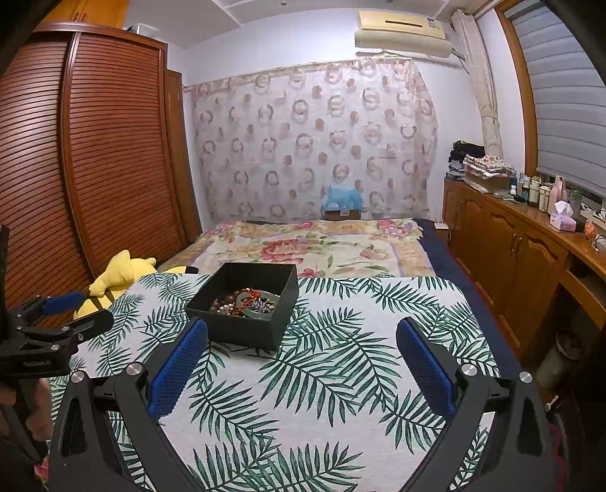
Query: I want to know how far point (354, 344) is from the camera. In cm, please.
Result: 27.4 cm
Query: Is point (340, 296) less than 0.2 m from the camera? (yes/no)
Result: No
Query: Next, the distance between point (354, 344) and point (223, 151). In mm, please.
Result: 2248 mm
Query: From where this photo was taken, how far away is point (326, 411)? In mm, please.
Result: 197 mm
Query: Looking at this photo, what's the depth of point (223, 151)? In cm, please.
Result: 203.2 cm
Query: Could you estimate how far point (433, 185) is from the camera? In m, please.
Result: 1.856 m
